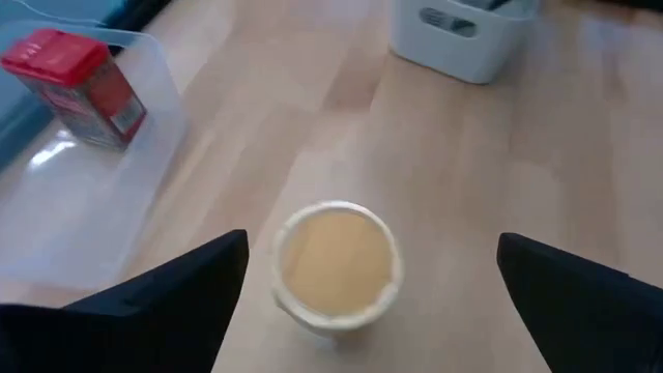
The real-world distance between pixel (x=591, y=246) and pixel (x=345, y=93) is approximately 26 centimeters.
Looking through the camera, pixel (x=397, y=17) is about 34 centimeters away.
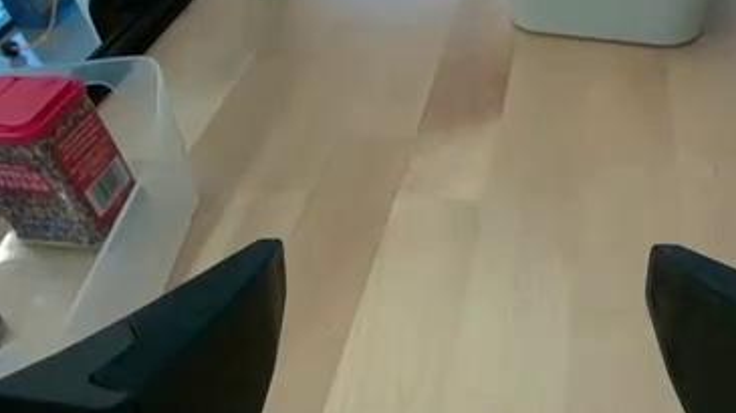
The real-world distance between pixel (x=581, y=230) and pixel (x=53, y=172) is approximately 26 centimeters.
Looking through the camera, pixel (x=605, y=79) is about 38 centimeters away.
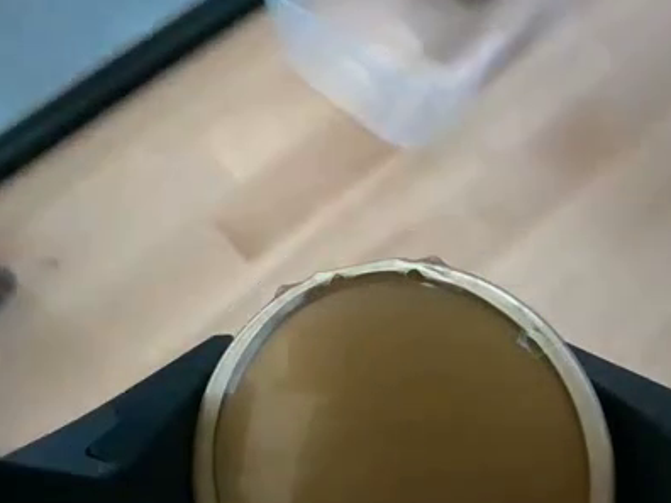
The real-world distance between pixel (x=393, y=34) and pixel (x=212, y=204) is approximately 18 centimeters.
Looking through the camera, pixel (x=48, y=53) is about 132 centimeters away.
